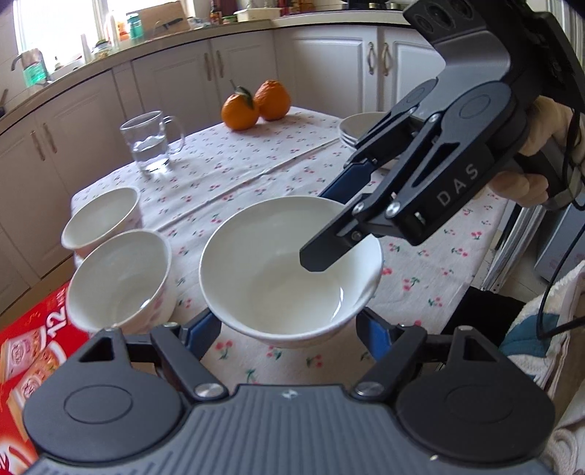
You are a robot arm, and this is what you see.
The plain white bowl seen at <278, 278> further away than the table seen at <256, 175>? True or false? False
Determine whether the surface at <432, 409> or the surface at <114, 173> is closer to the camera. surface at <432, 409>
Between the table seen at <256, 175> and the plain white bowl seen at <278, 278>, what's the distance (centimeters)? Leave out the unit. 22.0
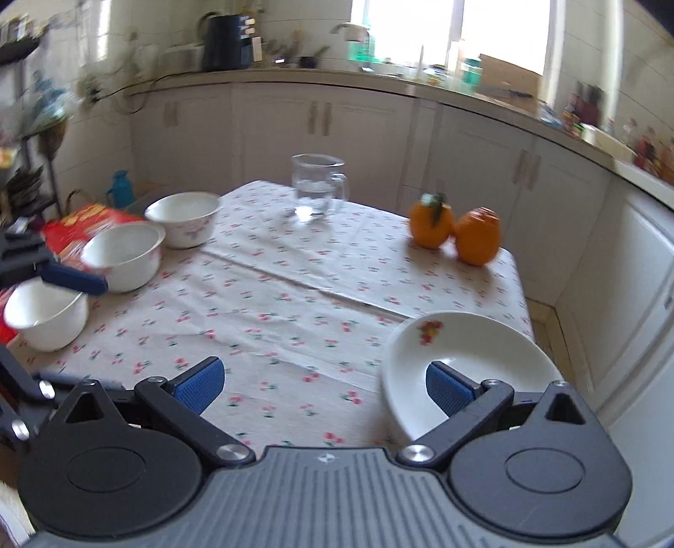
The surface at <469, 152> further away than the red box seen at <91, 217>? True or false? True
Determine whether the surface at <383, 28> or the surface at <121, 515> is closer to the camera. surface at <121, 515>
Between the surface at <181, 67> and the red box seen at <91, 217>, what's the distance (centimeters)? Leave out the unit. 125.1
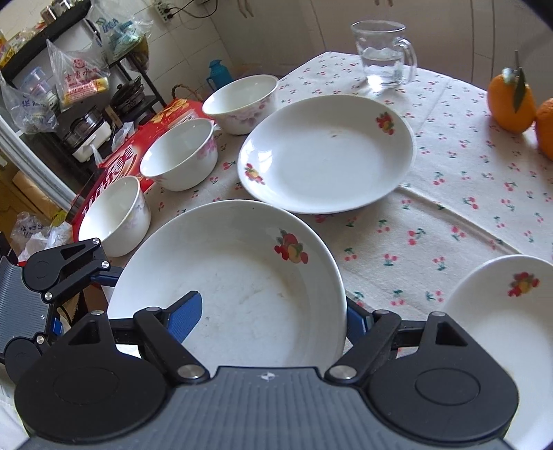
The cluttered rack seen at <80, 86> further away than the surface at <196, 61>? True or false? False
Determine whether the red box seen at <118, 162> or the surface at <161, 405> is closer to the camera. surface at <161, 405>
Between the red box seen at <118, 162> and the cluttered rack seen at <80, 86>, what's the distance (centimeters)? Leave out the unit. 70.7
